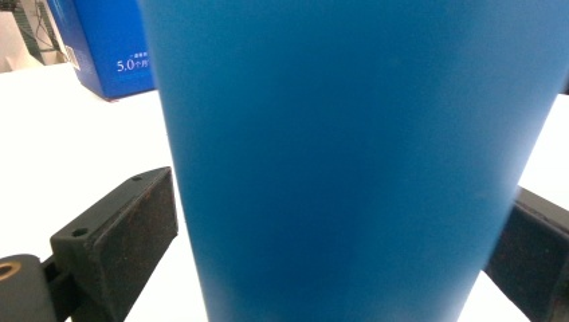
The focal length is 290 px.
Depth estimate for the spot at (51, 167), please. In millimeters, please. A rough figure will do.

194 mm

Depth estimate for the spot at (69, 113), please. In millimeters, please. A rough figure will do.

274 mm

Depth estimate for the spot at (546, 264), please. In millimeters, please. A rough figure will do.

62 mm

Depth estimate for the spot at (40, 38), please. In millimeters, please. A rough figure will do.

1647 mm

